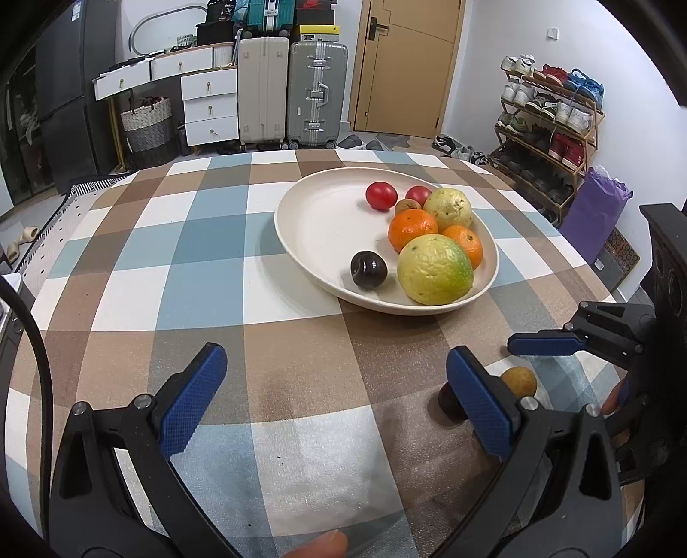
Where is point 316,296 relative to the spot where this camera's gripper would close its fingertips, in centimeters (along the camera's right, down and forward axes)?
(-1.4, -1.6, 5.3)

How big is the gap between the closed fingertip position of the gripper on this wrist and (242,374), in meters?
0.059

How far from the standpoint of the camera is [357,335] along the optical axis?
0.164m

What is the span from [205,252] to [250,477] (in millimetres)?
174

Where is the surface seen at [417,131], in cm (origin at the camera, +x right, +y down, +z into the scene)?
(75.7, -130.1, 215.8)

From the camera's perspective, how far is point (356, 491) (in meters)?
0.095

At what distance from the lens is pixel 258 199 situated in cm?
26.8

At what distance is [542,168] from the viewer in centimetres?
116.7

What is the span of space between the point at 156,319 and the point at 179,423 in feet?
0.376

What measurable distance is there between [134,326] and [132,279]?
0.166ft

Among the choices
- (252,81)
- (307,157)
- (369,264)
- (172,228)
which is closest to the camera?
(369,264)

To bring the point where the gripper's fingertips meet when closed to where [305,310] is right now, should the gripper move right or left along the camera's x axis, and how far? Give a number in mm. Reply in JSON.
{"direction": "left", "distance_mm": 21}

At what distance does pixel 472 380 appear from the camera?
83 mm

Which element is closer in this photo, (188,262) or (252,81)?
(188,262)

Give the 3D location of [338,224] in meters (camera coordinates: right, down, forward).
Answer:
(0.002, -0.041, 0.240)

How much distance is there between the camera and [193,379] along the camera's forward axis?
0.259 ft

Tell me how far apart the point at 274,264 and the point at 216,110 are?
1563mm

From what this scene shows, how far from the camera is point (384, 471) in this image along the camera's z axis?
0.340 ft

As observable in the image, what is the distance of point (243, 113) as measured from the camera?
1.317 m

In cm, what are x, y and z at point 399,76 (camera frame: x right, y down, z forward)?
(52.6, -162.5, 173.8)

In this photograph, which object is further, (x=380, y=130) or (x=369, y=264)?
(x=380, y=130)

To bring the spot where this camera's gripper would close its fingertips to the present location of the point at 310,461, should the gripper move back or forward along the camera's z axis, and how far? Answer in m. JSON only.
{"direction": "back", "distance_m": 0.025}

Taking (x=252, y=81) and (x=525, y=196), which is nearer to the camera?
(x=252, y=81)

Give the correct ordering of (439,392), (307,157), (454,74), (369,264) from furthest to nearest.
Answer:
(454,74) > (307,157) > (369,264) > (439,392)

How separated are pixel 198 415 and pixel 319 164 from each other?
338 mm

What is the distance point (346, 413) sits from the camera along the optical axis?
0.127 m

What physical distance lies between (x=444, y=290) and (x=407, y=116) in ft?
7.907
